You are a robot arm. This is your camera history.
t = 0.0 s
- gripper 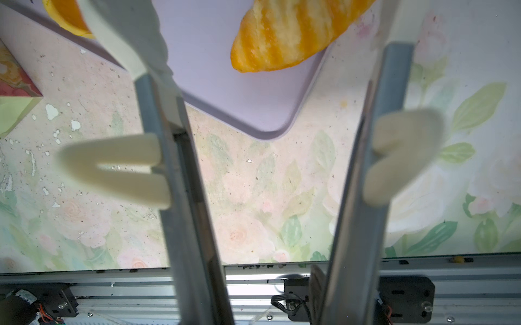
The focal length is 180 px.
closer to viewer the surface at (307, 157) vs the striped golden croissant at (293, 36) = the striped golden croissant at (293, 36)
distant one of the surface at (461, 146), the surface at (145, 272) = the surface at (145, 272)
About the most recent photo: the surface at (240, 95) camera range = 8.2 in
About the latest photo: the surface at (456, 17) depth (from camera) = 6.6 in
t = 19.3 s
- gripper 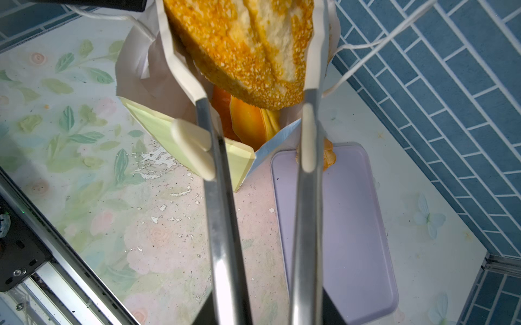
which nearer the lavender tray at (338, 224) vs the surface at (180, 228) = the surface at (180, 228)
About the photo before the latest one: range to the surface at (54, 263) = 13.2 in
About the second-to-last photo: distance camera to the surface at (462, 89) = 7.2 in
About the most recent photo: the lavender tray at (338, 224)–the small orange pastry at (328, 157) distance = 6.2 in
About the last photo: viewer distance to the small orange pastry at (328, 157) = 16.4 in
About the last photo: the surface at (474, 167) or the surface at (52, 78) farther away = the surface at (474, 167)
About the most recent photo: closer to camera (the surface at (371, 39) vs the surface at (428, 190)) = the surface at (371, 39)
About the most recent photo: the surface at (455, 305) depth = 19.2 in
